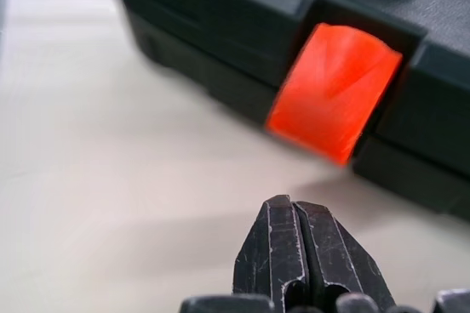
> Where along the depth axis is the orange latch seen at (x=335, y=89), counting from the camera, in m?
0.095 m
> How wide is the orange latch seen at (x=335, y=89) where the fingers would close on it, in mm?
26 mm
